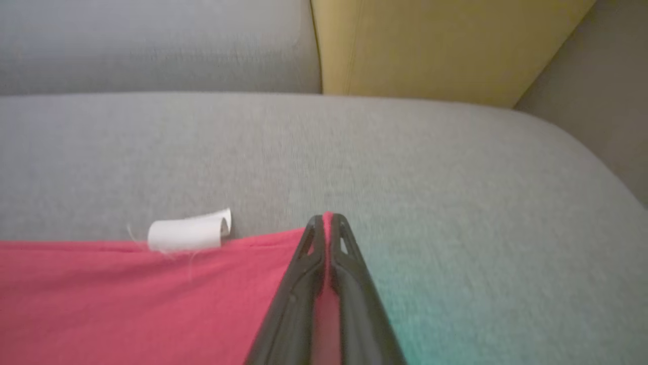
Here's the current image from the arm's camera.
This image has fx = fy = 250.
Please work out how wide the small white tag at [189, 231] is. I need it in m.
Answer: 0.017 meters
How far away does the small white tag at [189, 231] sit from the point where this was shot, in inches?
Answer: 4.9 inches
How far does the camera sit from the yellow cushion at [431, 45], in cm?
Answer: 29.2 centimeters
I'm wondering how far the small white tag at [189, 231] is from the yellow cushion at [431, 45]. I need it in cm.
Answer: 32.6 centimeters
